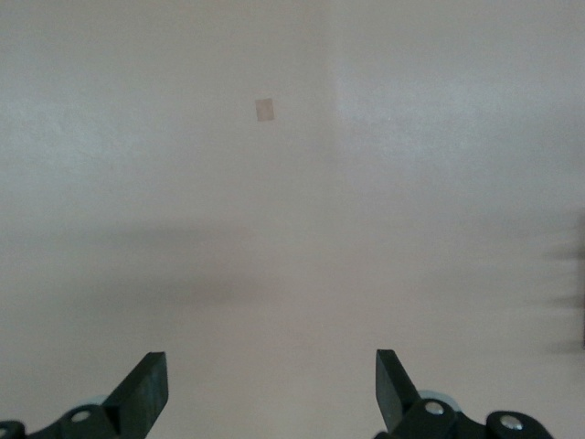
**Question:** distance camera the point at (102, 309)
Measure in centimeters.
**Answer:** The z-distance from the camera to the point at (102, 309) is 54.2 cm.

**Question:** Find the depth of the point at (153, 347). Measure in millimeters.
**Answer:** The distance from the camera to the point at (153, 347) is 552 mm.

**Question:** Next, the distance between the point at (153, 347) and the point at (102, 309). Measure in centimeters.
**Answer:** Between the point at (153, 347) and the point at (102, 309), the distance is 9.7 cm.

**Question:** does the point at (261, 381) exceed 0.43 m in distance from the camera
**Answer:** yes

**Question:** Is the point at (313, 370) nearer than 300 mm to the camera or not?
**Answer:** no

